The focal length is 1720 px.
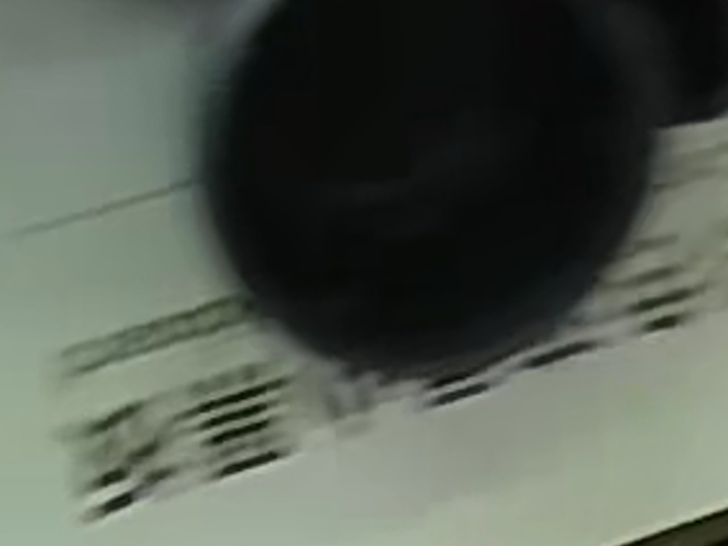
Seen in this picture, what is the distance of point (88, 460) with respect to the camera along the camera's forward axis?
0.789ft

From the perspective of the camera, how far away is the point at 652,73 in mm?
219

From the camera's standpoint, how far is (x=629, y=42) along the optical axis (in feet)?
0.716

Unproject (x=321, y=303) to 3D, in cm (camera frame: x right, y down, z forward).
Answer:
(-0.5, 0.4, 21.8)

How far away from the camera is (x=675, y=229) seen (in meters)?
0.253

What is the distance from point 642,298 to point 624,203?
0.029 m

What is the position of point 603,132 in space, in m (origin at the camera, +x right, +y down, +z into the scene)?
(0.032, -0.019, 0.224)

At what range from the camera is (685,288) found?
0.823ft

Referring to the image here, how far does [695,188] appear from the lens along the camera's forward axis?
254 millimetres

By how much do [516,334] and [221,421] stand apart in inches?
1.77

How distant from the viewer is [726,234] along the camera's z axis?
0.829 feet

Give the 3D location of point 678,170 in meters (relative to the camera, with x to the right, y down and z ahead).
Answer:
(0.047, -0.015, 0.255)

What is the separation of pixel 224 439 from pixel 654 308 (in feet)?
0.213

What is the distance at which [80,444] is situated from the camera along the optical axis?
0.241 metres

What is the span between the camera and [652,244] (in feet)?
0.826
